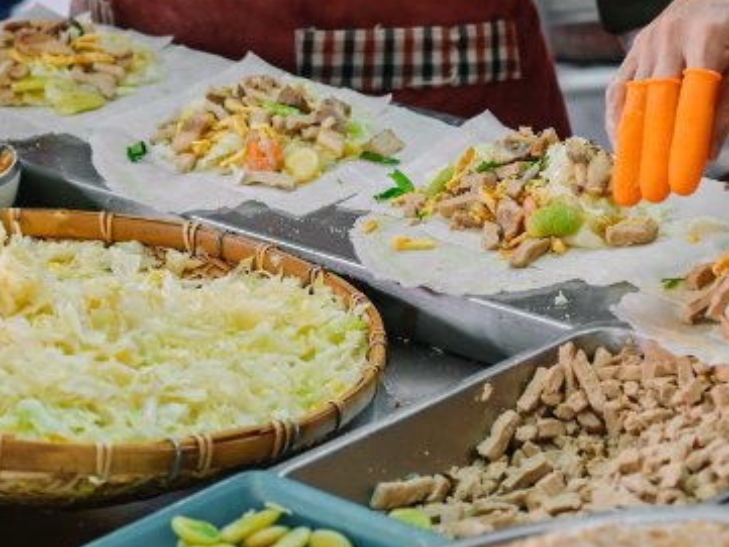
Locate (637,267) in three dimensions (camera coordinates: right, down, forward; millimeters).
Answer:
(390, -8, 2838)

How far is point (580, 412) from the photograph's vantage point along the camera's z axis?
95.5 inches

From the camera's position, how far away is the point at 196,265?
2.82m

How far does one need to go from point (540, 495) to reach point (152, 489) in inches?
17.6

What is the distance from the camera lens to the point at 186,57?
374 cm

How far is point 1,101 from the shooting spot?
3.54 metres

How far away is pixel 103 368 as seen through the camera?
2343 millimetres

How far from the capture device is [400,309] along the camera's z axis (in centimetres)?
283

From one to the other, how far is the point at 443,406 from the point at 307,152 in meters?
0.90

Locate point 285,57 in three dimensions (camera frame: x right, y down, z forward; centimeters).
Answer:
(-15, -41, 371)

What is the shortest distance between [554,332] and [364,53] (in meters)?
1.13

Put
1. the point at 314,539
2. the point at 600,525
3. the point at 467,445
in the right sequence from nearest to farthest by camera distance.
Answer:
1. the point at 600,525
2. the point at 314,539
3. the point at 467,445

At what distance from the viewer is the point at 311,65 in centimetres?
368

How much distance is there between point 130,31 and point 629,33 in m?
0.97

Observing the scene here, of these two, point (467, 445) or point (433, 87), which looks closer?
point (467, 445)

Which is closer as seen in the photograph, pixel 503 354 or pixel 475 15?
pixel 503 354

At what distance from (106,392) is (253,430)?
0.64 ft

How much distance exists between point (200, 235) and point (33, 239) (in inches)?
9.9

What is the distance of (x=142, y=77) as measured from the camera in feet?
11.9

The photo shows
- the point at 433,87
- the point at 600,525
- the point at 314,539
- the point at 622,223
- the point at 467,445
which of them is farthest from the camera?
the point at 433,87

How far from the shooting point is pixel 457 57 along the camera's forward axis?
365 centimetres

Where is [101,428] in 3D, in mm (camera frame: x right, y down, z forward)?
(-307, 182, 2249)

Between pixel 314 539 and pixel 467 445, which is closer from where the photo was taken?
pixel 314 539
